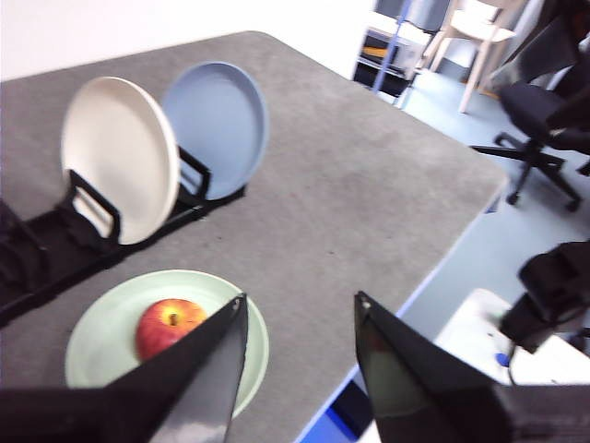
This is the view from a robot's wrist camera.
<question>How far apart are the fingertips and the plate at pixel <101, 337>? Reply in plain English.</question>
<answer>The plate at pixel <101, 337> sits 397 mm from the gripper's fingertips.</answer>
